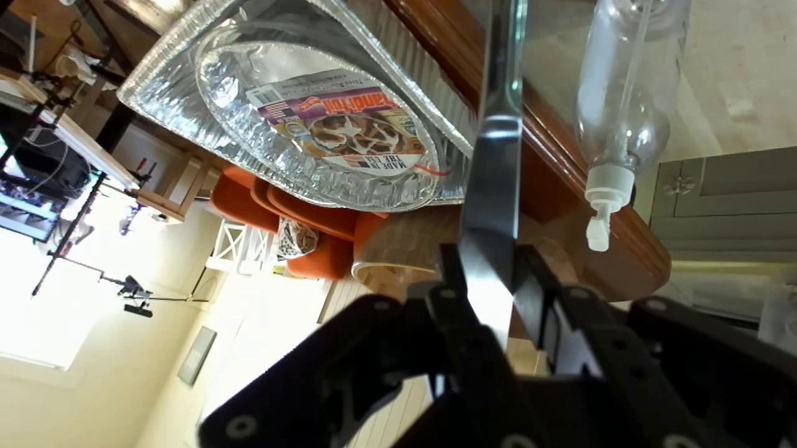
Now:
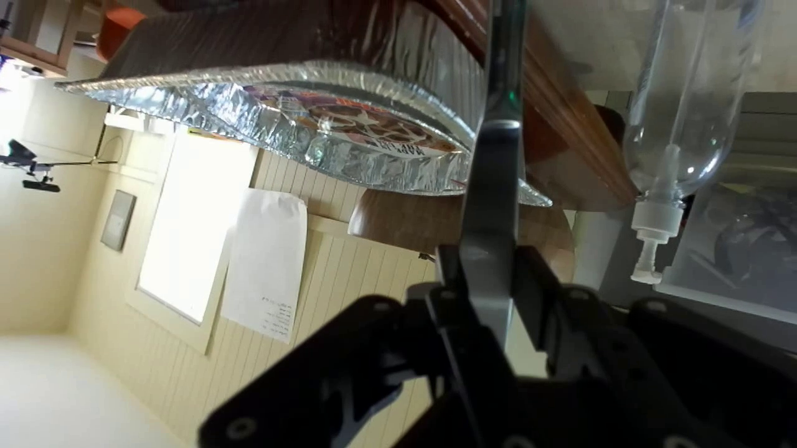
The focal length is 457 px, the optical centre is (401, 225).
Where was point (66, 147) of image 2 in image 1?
[170, 285]
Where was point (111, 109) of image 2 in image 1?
[212, 252]
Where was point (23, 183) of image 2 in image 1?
[125, 307]
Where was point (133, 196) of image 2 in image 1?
[214, 332]
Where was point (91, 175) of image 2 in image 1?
[184, 311]
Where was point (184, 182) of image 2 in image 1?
[261, 318]
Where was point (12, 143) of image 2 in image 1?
[128, 278]
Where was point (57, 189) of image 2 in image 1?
[150, 314]
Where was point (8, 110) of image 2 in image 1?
[131, 250]
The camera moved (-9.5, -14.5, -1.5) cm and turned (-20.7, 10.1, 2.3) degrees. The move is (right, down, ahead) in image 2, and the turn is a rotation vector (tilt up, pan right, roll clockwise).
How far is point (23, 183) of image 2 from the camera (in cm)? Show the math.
Same point in image 1: (125, 307)
Lens distortion: small
With the camera's turn undone = (125, 307) rotated by (20.7, -10.1, -2.3) degrees = (2, 154)
Parallax in y = 154 - 183 = -29 px
Pixels from centre = 154 - 225 = -71 px
Depth = (focal length * move down - pixels from centre * move ahead) / parallax = (457 * (-14.5) - (-71) * (-1.5)) / (-29) = (-6626.5 - 106.5) / (-29) = -6733 / (-29) = 232.2 cm
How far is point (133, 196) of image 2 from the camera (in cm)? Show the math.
Same point in image 1: (214, 332)
Lens distortion: small
With the camera's turn undone = (214, 332) rotated by (20.7, -10.1, -2.3) degrees = (118, 176)
Parallax in y = 176 - 196 = -20 px
Pixels from centre = 176 - 225 = -49 px
Depth = (focal length * move down - pixels from centre * move ahead) / parallax = (457 * (-14.5) - (-49) * (-1.5)) / (-20) = (-6626.5 - 73.5) / (-20) = -6700 / (-20) = 335.0 cm
